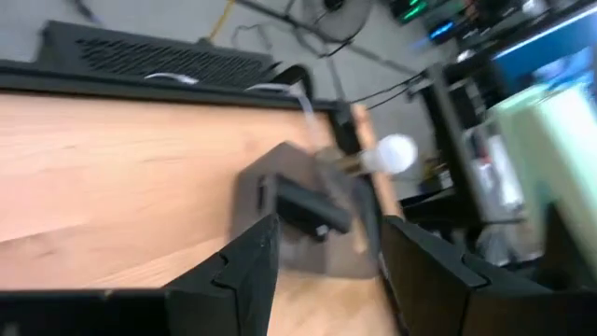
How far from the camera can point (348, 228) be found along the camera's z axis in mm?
423

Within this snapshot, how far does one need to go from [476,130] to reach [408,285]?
0.93 metres

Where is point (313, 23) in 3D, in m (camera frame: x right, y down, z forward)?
(0.104, -1.175, 2.400)

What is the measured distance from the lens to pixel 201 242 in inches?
12.55

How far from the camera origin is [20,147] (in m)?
0.23

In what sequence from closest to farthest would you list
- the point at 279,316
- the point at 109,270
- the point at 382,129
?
the point at 109,270, the point at 279,316, the point at 382,129

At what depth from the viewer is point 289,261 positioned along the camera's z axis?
403 millimetres

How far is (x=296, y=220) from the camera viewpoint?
1.351ft

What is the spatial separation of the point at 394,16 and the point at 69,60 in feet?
16.65

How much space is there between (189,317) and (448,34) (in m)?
5.60

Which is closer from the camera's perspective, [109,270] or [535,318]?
[535,318]

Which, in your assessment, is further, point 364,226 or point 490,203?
point 490,203

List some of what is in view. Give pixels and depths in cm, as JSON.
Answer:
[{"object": "dark bin", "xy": [298, 210], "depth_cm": 38.7}]

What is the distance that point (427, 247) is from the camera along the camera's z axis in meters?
0.08

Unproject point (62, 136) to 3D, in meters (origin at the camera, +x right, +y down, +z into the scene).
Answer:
(-0.202, -0.029, 0.253)

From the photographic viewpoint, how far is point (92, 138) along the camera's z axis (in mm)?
270

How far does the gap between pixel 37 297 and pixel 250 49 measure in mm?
2021

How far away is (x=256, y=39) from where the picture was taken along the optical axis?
1955 millimetres
